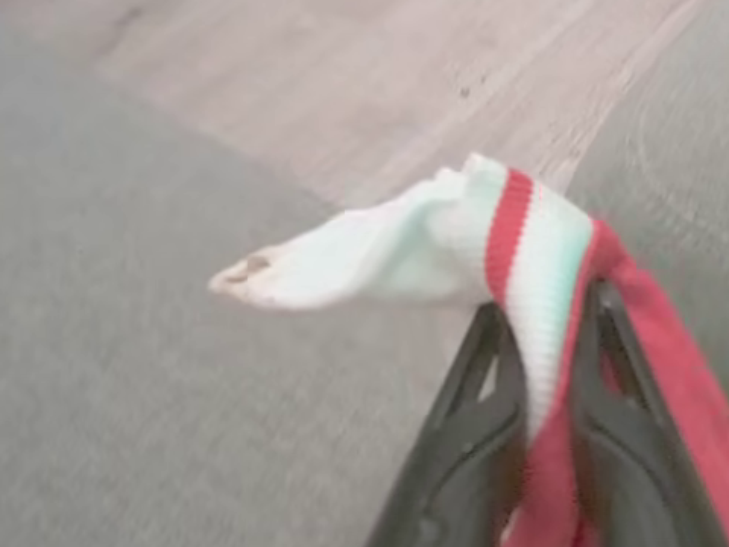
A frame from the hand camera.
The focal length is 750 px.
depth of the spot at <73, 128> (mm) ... 362
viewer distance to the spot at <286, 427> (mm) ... 233
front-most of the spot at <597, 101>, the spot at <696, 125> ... spot at <696, 125>
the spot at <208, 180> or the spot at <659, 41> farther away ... spot at <659, 41>
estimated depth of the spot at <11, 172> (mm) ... 334
